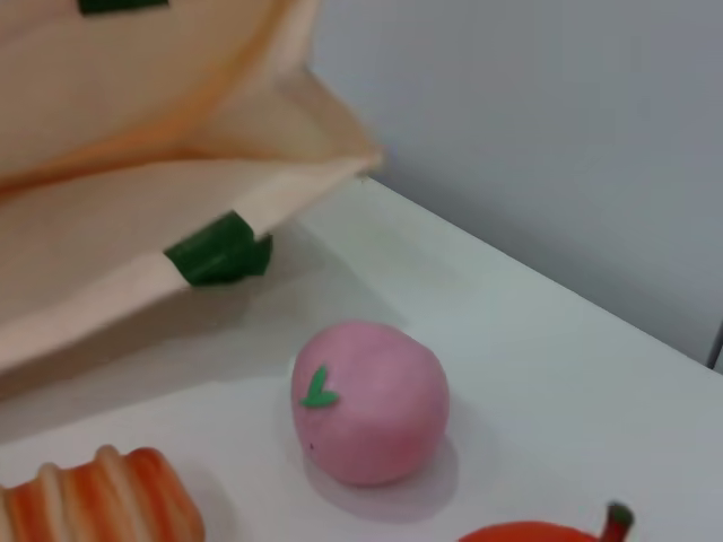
[request] Is the distance from the camera to pixel 621,353 greater than the distance to pixel 507,440? Answer in JSON.
[reply] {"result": true}
[request] closer one? pixel 449,302 / pixel 8,479
Answer in JSON.
[reply] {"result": "pixel 8,479"}
[request] Distance of pixel 203,331 from the lens? I need it in inches. Answer in JSON.
[reply] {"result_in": 14.6}
[request] how far away is pixel 655,224 from the camera in this shot
I need it in inches. Answer in JSON.
[reply] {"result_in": 15.3}
[request] How distant is pixel 655,224 from pixel 8,479? I need it in inches. Answer in JSON.
[reply] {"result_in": 13.6}
